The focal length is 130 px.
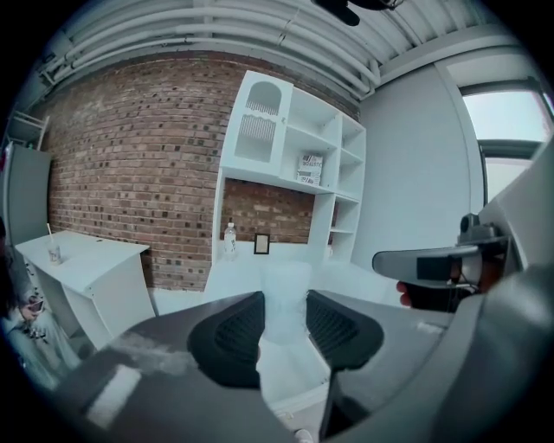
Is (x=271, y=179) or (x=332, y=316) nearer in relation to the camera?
(x=332, y=316)

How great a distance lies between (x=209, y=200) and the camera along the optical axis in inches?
32.65

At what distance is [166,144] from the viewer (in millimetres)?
655

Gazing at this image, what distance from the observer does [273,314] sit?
0.097 metres

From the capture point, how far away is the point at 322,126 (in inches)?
35.66

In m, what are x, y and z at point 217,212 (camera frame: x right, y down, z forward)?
(-0.309, -0.050, 0.622)

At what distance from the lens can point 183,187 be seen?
755 mm

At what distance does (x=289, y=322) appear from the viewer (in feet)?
0.314

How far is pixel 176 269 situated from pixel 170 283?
14.5 cm

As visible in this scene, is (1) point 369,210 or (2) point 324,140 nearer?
(2) point 324,140

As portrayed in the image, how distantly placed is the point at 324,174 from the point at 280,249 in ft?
2.094

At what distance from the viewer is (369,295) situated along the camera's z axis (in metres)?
0.526

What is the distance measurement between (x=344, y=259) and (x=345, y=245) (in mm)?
115

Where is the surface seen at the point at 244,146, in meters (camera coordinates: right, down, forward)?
(-0.166, -0.367, 0.569)

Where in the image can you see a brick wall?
(131, 157)

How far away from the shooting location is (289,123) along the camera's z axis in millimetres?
843

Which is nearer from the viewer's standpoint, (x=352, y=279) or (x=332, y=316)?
(x=332, y=316)

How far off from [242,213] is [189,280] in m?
0.680
